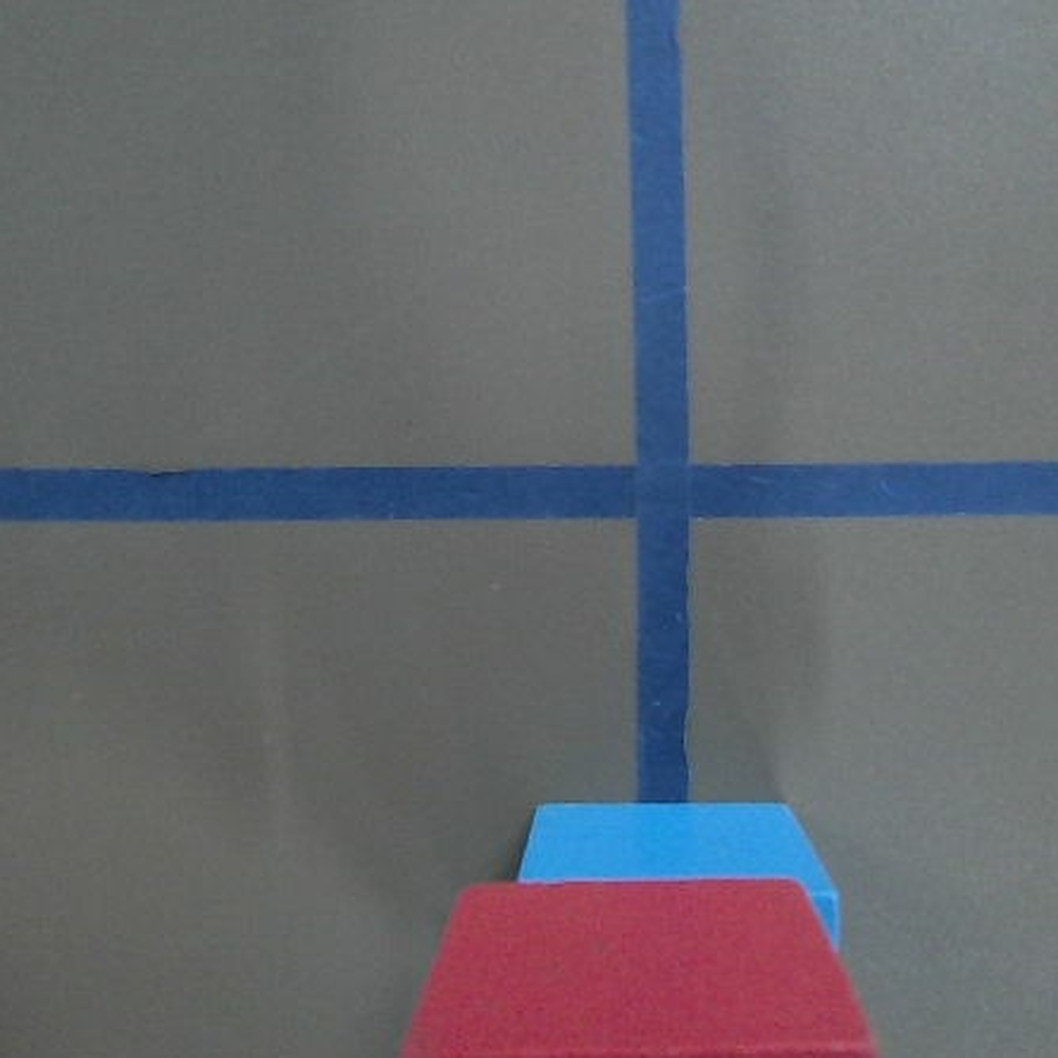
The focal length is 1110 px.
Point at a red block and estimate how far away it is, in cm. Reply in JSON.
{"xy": [706, 992], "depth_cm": 12.9}
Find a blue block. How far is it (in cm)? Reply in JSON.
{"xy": [580, 842], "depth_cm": 19.5}
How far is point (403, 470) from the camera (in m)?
0.211
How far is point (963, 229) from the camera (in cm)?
20.6
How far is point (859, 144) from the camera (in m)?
0.206
